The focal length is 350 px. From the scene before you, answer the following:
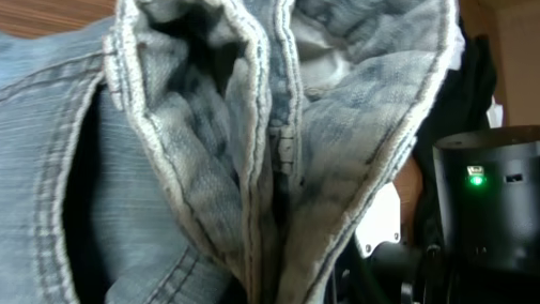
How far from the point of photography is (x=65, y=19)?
0.794 feet

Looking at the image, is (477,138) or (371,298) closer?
(477,138)

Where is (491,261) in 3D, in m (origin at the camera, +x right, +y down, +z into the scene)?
(0.104, 0.052, 0.159)

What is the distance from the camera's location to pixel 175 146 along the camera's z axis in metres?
0.079

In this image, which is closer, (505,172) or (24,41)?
(505,172)

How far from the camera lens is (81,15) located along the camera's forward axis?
24.9 cm

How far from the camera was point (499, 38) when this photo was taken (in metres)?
0.757

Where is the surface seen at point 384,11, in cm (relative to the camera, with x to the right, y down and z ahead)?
(3.1, -3.8, 9.5)

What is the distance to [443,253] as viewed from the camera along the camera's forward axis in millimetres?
190

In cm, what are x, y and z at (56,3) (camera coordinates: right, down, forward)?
(-14.6, -10.1, 24.0)

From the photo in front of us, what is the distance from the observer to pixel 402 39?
0.092 m

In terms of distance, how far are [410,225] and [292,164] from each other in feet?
1.366

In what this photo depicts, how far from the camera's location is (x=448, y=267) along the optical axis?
18.2 cm

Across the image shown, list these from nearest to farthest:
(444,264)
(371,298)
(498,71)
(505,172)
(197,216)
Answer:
1. (197,216)
2. (505,172)
3. (444,264)
4. (371,298)
5. (498,71)

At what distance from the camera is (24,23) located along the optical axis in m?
0.227

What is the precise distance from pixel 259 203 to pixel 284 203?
0.45 inches

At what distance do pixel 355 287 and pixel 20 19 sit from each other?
0.275m

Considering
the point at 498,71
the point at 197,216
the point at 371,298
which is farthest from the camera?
the point at 498,71

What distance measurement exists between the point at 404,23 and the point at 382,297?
0.168 m

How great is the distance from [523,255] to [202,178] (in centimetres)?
15.2

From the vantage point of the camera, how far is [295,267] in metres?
0.078

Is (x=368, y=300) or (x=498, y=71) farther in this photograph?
(x=498, y=71)
